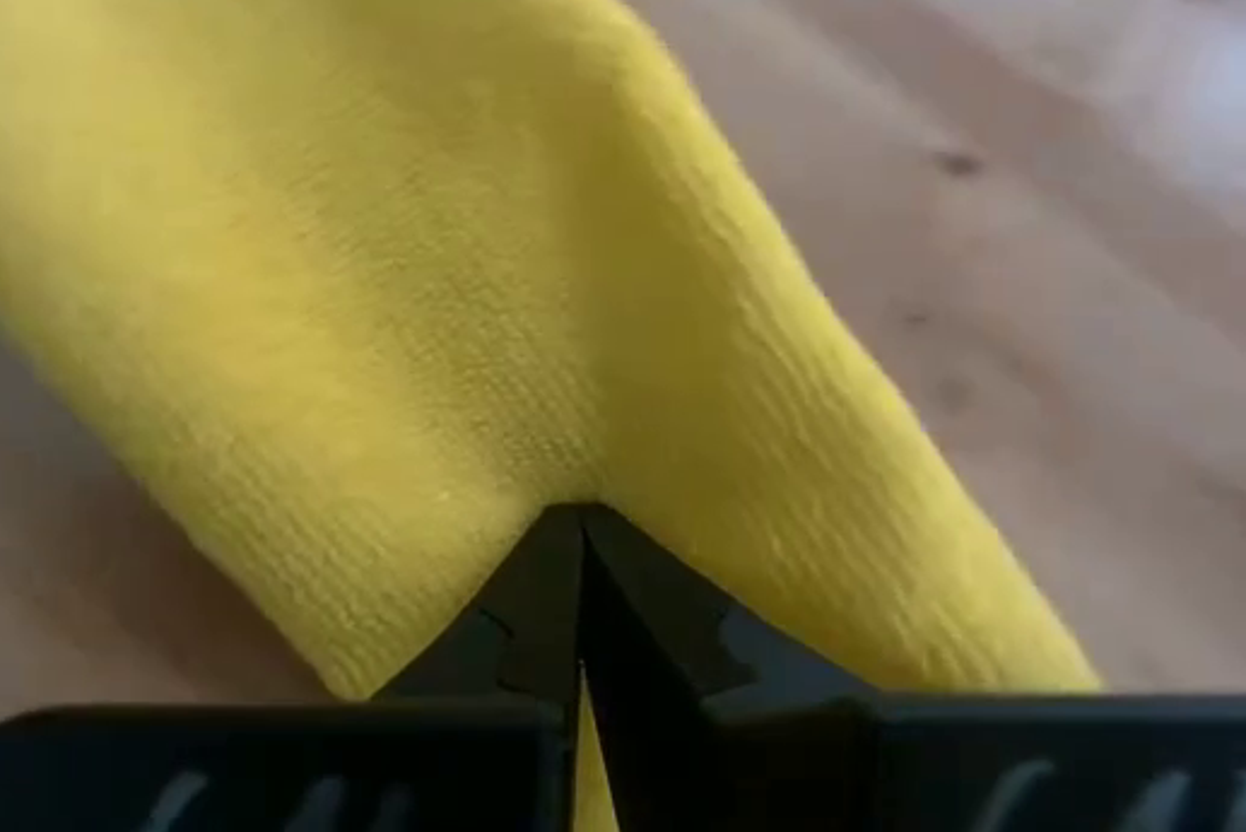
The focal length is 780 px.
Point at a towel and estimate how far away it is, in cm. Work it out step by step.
Pixel: (343, 211)
Edge pixels: (184, 527), (686, 79)
Size in pixels = √((686 − 184)² + (527 − 79)²) = 673 px
Actual size ≈ 8.9 cm
Distance = focal length × actual size / size in pixels = 780 × 8.9 / 673 = 10.3 cm
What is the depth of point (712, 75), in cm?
11.8
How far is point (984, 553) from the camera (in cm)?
10.3
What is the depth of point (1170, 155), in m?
0.13
